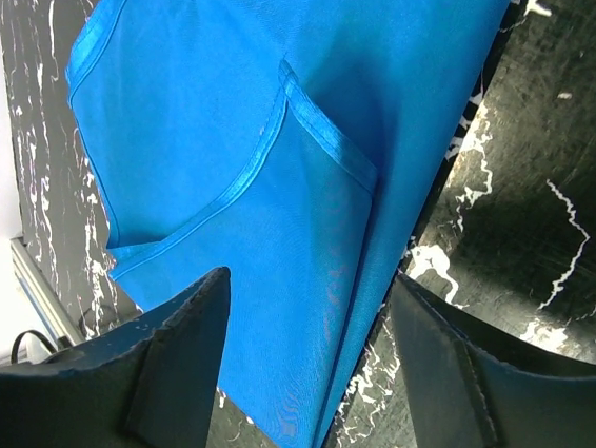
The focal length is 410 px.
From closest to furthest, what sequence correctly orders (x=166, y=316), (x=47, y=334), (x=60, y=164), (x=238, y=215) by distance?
(x=166, y=316) → (x=238, y=215) → (x=60, y=164) → (x=47, y=334)

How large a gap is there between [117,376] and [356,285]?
0.424 feet

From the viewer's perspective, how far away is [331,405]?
211 mm

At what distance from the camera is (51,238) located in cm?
51.6

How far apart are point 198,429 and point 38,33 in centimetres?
41.6

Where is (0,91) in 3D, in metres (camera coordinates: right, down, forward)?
(-0.375, -0.167, 0.527)

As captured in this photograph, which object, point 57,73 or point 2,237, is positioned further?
point 2,237

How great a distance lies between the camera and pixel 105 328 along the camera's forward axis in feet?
1.50

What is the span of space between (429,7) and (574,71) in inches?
1.98

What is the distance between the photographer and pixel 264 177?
21.0 cm

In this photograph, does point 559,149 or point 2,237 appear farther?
point 2,237

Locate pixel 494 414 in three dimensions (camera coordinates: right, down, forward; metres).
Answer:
(0.030, 0.029, 0.061)

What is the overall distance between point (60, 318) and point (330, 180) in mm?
566

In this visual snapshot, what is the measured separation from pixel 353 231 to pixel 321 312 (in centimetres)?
4.7

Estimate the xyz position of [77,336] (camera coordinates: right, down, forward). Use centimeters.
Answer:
(-29.3, 15.0, 55.1)

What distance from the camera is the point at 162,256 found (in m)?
0.29

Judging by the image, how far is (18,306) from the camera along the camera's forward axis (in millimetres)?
759

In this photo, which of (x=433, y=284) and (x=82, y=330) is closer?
(x=433, y=284)

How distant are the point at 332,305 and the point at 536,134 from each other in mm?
106

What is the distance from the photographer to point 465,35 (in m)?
0.13

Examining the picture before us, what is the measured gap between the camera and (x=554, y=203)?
0.13 metres

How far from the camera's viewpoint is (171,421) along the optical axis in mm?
88

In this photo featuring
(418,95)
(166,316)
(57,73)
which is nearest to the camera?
(166,316)
